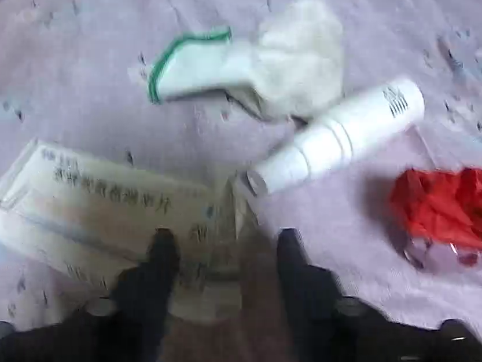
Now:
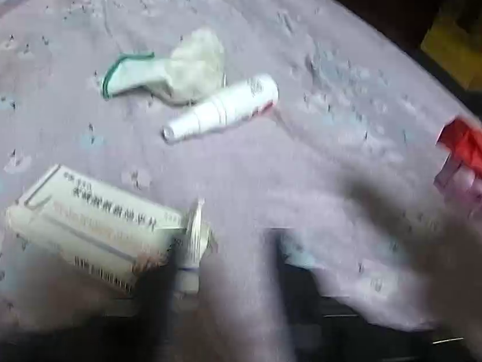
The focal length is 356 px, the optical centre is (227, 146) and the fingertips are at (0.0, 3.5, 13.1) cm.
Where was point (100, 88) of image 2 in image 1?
[147, 86]
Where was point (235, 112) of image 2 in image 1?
[365, 143]
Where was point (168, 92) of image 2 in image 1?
[255, 102]
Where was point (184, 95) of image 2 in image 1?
[281, 108]
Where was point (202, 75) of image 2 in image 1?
[312, 76]
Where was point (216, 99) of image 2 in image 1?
[335, 122]
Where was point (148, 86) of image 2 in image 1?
[222, 88]
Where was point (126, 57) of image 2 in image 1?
[188, 38]
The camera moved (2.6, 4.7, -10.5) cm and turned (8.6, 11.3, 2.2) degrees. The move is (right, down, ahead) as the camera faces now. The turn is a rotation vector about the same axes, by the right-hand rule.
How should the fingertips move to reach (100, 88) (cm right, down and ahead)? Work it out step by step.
Match in image 1: (147, 86)
Lens distortion: small
Corrected for the turn = (147, 86) rotated by (-8.6, -11.3, -2.2) degrees = (69, 143)
Parallax in y = 143 - 88 = 55 px
Pixels from centre = 143 - 146 = -3 px
Depth = (focal length × move down - pixels from centre × move ahead) / parallax = (356 × 4.7 - (-3) × (-10.5)) / 55 = (1673.2 - 31.5) / 55 = 1641.7 / 55 = 29.8 cm
Right of the camera ≈ -11.2 cm
Down from the camera ≈ -5.1 cm
From the fingertips = (right, down, depth) - fingertips = (-11.2, -5.1, 29.8) - (0.0, 3.5, 13.1) = (-11.2, -8.6, 16.7) cm
Would closing now pinch that exact spot? no
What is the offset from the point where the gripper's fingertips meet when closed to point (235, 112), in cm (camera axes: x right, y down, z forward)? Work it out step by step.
Match in image 1: (365, 143)
Lens distortion: small
Corrected for the turn = (365, 143) rotated by (-8.6, -11.3, -2.2) degrees = (291, 192)
Parallax in y = 192 - 112 = 80 px
Pixels from centre = 192 - 146 = 46 px
Depth = (focal length × move down - pixels from centre × move ahead) / parallax = (356 × 4.7 - 46 × (-10.5)) / 80 = (1673.2 - (-483)) / 80 = 2156.2 / 80 = 27.0 cm
Right of the camera = (x - centre x) × depth / focal length = (235 - 227) × 27.0 / 356 = 0.6 cm
Down from the camera = (y - centre y) × depth / focal length = (112 - 146) × 27.0 / 356 = -2.6 cm
From the fingertips = (right, down, depth) - fingertips = (0.6, -2.6, 27.0) - (0.0, 3.5, 13.1) = (0.6, -6.1, 13.9) cm
Would closing now pinch that exact spot? no
